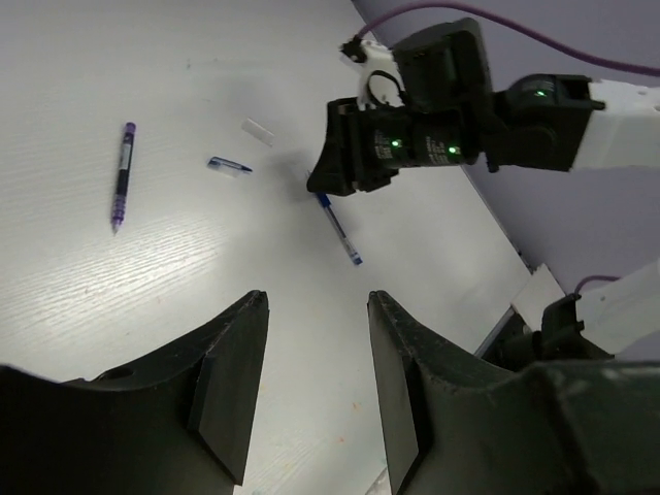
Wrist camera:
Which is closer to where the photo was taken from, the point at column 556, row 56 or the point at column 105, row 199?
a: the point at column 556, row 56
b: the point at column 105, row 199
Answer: b
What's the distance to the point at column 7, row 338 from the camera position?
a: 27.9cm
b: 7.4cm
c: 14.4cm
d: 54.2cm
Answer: a
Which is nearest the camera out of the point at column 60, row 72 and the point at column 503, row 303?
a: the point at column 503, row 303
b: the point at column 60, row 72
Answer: b
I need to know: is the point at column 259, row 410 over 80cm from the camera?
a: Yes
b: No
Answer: b
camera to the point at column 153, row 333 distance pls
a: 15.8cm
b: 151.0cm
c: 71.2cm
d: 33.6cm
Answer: d
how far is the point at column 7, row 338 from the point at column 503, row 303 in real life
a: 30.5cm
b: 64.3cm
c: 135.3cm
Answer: b
